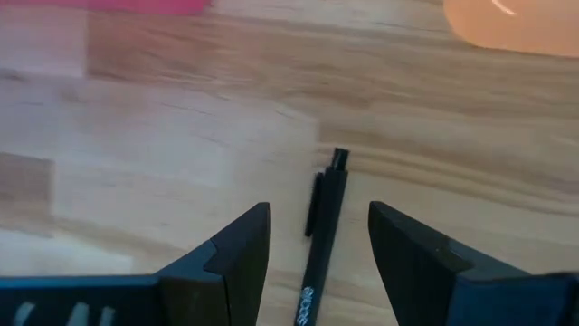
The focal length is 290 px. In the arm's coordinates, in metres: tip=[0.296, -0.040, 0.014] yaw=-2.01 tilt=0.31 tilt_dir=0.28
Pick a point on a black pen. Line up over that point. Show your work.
Black pen: pixel (324, 205)
Spot straight below the gripper: (329, 198)
Gap right in the picture ≈ -0.002 m
Gap up in the picture ≈ -0.003 m
Picture right, in the arm's axes = (cos(yaw), sin(yaw)) = (cos(-2.01), sin(-2.01)) = (-0.425, -0.905)
Picture up, in the arm's axes = (-sin(yaw), cos(yaw)) = (0.905, -0.425)
Move = gap right × picture right + gap up × picture up = -0.002 × (-0.425, -0.905) + (-0.003) × (0.905, -0.425) = (-0.002, 0.003) m
New position = tip + move = (0.296, -0.040) + (-0.002, 0.003) = (0.294, -0.037) m
Distance to move = √((-0.002)² + 0.003²) = 0.004 m
Lined up to begin with (within 0.02 m)? 0.004 < 0.02, so yes
